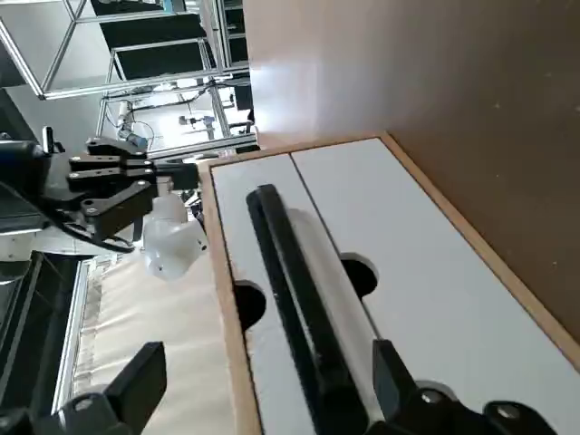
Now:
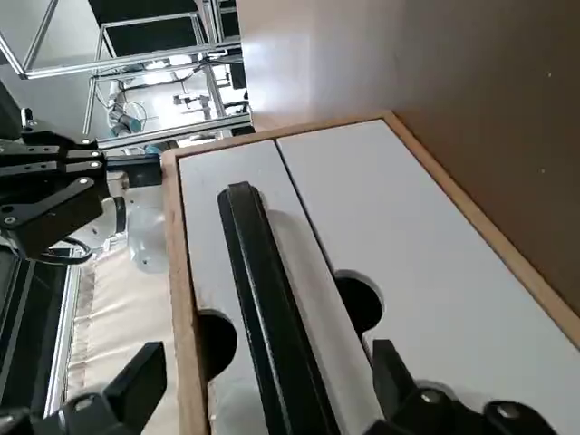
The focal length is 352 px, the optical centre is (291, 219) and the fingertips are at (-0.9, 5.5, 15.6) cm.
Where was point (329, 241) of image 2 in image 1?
[336, 233]
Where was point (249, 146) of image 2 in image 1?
[268, 158]
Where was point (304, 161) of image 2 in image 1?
[315, 172]
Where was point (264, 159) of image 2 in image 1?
[281, 169]
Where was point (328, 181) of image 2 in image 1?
[334, 187]
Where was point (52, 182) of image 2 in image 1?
[117, 184]
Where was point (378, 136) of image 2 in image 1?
[375, 152]
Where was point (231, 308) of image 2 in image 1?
[261, 280]
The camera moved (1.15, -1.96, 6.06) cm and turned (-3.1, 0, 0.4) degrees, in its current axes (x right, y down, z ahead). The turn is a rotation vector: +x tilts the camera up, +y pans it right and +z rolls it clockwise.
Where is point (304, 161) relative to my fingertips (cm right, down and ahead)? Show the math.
In image 1: (315, 172)
Lens distortion: small, but the point shifts too little to triangulate reliably
Depth ≈ 27.5 cm
Right of the camera = (x - centre x) × depth / focal length = (304 - 291) × 27.5 / 352 = 1.0 cm
Down from the camera = (y - centre y) × depth / focal length = (161 - 219) × 27.5 / 352 = -4.5 cm
From the fingertips = (right, down, depth) - fingertips = (1.0, -4.5, 27.5) - (-0.9, 5.5, 15.6) = (1.9, -10.0, 11.9) cm
Between the fingers? no
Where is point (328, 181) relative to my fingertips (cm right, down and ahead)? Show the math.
In image 1: (334, 187)
Lens distortion: small
Without the rotation = (334, 187) rotated by (3.1, 0, -0.4) degrees = (334, 167)
Disparity in y = 167 - 181 = -14 px
Pixels from centre = 167 - 219 = -52 px
Depth = (focal length × move down - pixels from centre × move ahead) / disparity = (352 × (-1.96) - (-52) × 6.06) / (-14) = (-689.92 - (-315.12)) / (-14) = -374.8 / (-14) = 26.8 cm
Right of the camera = (x - centre x) × depth / focal length = (328 - 291) × 26.8 / 352 = 2.8 cm
Down from the camera = (y - centre y) × depth / focal length = (181 - 219) × 26.8 / 352 = -2.9 cm
From the fingertips = (right, down, depth) - fingertips = (2.8, -2.9, 26.8) - (-0.9, 5.5, 15.6) = (3.7, -8.4, 11.2) cm
Between the fingers? no
